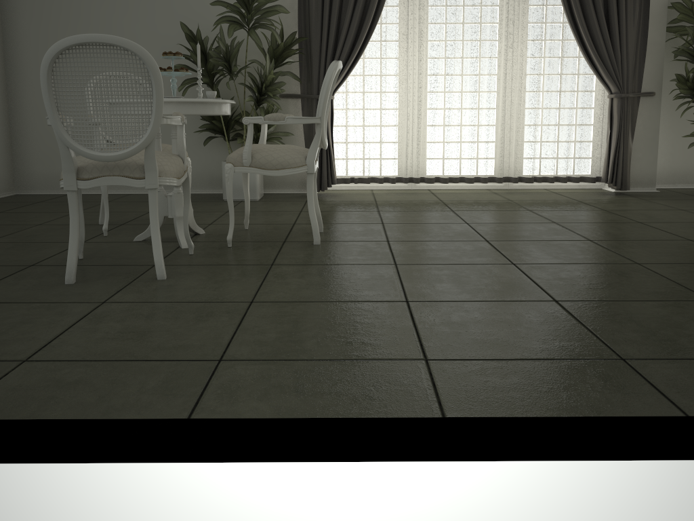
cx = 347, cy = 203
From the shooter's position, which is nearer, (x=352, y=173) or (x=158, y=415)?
(x=158, y=415)

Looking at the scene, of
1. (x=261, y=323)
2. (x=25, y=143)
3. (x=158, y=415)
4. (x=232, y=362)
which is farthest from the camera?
(x=25, y=143)

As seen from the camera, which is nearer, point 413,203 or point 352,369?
point 352,369

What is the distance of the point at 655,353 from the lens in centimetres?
183

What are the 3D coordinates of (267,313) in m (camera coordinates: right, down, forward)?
(-0.30, 0.41, 2.23)

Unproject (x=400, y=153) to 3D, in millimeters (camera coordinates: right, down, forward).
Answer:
(533, -496, 5916)

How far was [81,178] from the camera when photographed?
2617 millimetres

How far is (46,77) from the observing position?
2447 millimetres

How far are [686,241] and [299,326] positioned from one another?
260 cm

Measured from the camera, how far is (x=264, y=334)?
6.58ft

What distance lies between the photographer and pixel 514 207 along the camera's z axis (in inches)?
194

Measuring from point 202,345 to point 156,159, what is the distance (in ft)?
3.88

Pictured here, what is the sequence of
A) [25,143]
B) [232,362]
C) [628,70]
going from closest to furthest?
[232,362], [628,70], [25,143]

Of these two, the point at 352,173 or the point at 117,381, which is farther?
the point at 352,173

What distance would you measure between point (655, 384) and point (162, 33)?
536 cm

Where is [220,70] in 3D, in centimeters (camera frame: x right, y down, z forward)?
(-106, -112, 501)

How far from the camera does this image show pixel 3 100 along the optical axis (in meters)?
5.81

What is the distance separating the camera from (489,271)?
282 centimetres

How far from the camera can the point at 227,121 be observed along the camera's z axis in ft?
18.2

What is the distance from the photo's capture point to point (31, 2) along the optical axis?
18.9 feet

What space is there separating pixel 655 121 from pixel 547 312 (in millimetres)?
4472

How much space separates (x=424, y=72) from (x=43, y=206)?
365cm

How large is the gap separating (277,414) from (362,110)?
181 inches
